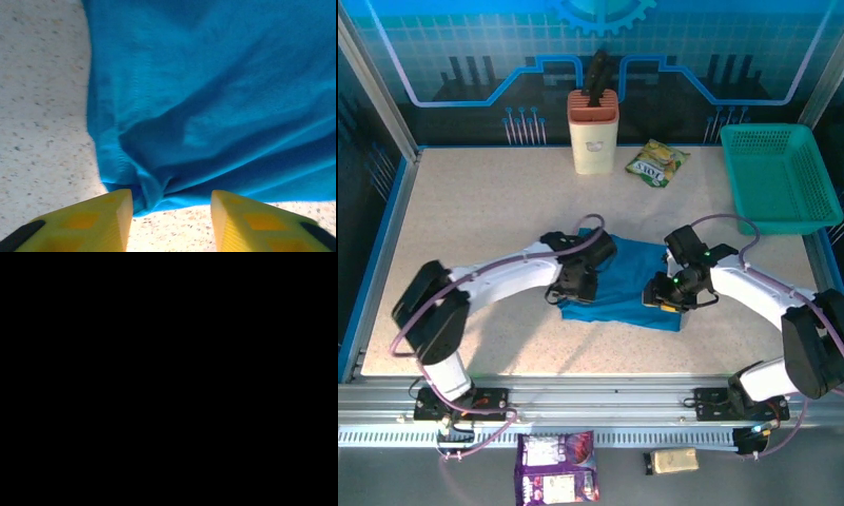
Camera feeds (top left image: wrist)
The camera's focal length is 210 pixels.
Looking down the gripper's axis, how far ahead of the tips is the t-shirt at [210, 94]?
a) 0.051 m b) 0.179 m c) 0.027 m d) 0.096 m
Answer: a)
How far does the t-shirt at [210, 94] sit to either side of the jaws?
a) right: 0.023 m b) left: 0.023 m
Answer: a)
